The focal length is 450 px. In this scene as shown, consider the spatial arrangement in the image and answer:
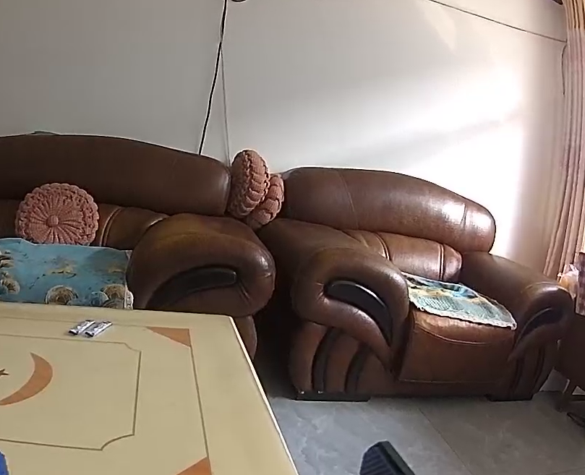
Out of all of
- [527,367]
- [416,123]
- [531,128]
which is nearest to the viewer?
[527,367]

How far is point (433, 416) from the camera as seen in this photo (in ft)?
5.544

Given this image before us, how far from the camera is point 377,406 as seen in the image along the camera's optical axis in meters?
1.702

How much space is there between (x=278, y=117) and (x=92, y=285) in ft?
4.625

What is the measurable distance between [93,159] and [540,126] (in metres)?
2.894

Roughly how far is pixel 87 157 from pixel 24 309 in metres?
1.165

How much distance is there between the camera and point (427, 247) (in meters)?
2.307

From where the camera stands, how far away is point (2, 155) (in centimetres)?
175.8

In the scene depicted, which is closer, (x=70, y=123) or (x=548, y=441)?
(x=548, y=441)

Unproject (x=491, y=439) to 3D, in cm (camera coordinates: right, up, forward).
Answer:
(86.8, -75.7, 157.4)

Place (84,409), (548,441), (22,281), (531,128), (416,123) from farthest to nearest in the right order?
(531,128) > (416,123) > (548,441) > (22,281) > (84,409)

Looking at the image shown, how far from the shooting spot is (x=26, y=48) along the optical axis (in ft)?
6.303

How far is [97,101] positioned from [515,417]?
2558 mm

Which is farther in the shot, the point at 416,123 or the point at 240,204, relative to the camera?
the point at 416,123

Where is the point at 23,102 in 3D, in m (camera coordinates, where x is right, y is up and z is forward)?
(-1.340, 0.782, 1.959)

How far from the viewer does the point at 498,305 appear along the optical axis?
1.906 m

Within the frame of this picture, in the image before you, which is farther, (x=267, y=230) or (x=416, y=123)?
(x=416, y=123)

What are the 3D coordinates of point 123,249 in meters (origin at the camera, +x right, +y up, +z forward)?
(-0.714, -0.041, 1.795)

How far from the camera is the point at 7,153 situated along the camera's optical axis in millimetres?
1769

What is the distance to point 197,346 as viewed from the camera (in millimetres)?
863

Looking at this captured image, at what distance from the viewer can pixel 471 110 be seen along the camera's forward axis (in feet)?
8.651

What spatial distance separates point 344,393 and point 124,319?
1038 mm

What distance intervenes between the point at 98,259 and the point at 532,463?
1887 mm
